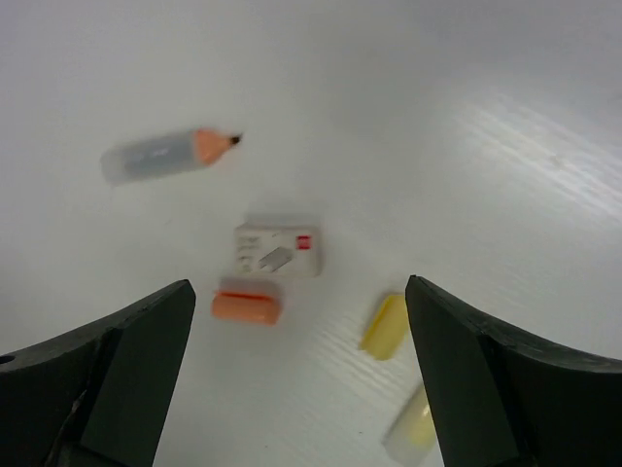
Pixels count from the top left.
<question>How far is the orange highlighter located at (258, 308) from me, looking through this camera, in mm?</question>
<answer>237 mm</answer>
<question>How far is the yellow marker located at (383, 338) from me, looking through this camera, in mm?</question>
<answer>223 mm</answer>
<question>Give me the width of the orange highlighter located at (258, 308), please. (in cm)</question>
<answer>1.7 cm</answer>
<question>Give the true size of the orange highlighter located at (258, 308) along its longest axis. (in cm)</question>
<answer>4.4 cm</answer>
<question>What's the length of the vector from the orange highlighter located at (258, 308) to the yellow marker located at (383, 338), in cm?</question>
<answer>7.8 cm</answer>
